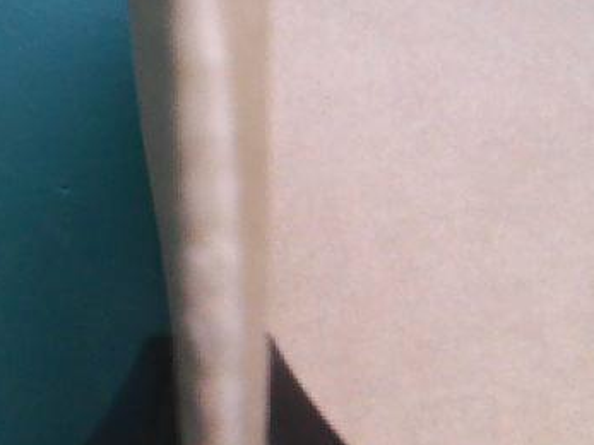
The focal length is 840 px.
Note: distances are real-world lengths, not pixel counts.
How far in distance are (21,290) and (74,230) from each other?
0.021 metres

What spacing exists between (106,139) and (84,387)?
0.068m

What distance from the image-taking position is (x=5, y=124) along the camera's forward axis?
0.205 metres

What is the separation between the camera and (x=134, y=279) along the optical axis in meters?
0.221

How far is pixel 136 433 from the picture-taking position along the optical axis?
8.9 cm

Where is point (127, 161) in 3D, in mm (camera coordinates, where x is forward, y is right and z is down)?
(212, -43, -15)

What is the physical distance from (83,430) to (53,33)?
0.107 metres

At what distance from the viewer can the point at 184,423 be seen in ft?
0.299

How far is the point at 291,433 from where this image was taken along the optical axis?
0.090m

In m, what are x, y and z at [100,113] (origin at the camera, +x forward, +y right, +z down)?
(0.208, -0.049, -0.027)

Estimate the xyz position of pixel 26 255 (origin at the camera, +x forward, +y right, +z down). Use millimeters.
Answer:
(214, -70, 9)

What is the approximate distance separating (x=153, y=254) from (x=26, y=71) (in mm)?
57

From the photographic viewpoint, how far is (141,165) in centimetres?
21.3

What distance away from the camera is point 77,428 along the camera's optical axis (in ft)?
0.750

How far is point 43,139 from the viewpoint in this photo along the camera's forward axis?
0.680ft

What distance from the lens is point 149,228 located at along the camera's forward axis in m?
0.218
